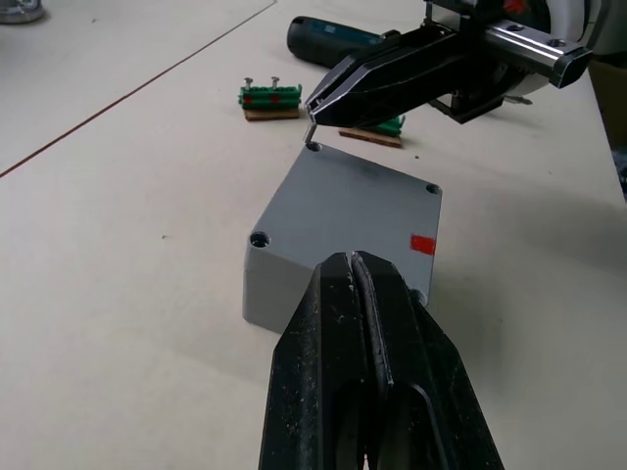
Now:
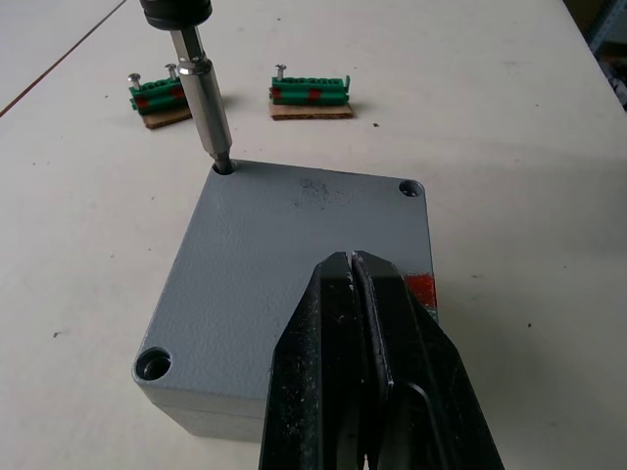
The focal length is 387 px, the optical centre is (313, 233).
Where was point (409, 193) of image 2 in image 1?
[432, 191]
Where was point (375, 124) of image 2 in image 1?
[416, 157]
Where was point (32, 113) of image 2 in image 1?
[165, 90]
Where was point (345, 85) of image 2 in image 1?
[400, 122]
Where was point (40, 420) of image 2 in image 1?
[149, 285]
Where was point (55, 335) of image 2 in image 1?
[163, 237]
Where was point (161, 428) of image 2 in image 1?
[226, 311]
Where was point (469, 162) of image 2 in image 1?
[484, 199]
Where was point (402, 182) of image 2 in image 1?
[428, 185]
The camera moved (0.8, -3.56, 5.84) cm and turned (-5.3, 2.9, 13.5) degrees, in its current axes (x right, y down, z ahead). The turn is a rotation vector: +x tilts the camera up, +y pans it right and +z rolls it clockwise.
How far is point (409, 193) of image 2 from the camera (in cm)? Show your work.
In image 1: (432, 191)
Lens distortion: small
With the camera's turn undone = (432, 191) rotated by (5.3, -2.9, -13.5) degrees = (396, 131)
Shift in y = 131 − 193 = -62 px
Pixels from centre = 131 − 233 = -102 px
Depth = (focal length × move down − pixels from centre × move ahead) / shift = (387 × (-3.56) − (-102) × 5.84) / (-62) = (-1377.72 − (-595.68)) / (-62) = -782.04 / (-62) = 12.6 cm
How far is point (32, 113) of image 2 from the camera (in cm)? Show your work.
In image 1: (165, 90)
Lens distortion: small
With the camera's turn undone = (165, 90) rotated by (5.3, -2.9, -13.5) degrees = (101, 88)
Shift in x = 101 − 32 = 69 px
Pixels from centre = 101 − 313 = -212 px
Depth = (focal length × move right − pixels from centre × move ahead) / shift = (387 × 0.8 − (-212) × 5.84) / 69 = (309.6 − (-1238.08)) / 69 = 1547.68 / 69 = 22.4 cm
